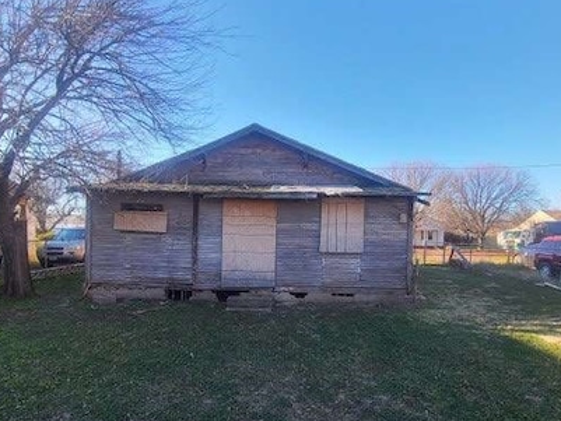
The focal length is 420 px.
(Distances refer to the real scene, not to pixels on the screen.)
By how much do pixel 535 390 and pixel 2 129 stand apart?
10.4 metres

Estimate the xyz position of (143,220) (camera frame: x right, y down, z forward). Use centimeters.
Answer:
(-348, 28, 1048)

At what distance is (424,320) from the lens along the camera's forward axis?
28.5 ft

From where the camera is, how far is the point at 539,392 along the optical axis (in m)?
5.07

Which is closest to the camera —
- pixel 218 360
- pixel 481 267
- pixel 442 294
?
pixel 218 360

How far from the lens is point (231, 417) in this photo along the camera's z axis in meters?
4.16

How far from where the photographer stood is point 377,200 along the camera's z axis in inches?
416

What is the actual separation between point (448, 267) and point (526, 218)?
144 ft

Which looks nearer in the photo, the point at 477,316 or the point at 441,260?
the point at 477,316

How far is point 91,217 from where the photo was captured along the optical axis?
34.5ft

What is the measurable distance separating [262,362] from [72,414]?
103 inches

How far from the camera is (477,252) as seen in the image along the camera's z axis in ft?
114

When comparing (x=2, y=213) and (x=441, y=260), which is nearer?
(x=2, y=213)

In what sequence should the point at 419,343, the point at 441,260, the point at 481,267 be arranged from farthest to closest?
1. the point at 441,260
2. the point at 481,267
3. the point at 419,343

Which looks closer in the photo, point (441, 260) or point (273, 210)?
point (273, 210)

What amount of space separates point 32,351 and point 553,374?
7.60 meters

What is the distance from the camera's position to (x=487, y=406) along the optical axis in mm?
4590

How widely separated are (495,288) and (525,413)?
10640 mm

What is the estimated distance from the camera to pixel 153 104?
31.3 ft

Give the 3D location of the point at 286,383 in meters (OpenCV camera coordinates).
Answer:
(0.07, 2.23, 5.13)

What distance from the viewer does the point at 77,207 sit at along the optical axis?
73.8 feet

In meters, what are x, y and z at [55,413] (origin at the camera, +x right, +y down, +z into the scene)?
(-2.38, 2.14, 4.13)

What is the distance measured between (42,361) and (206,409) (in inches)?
113
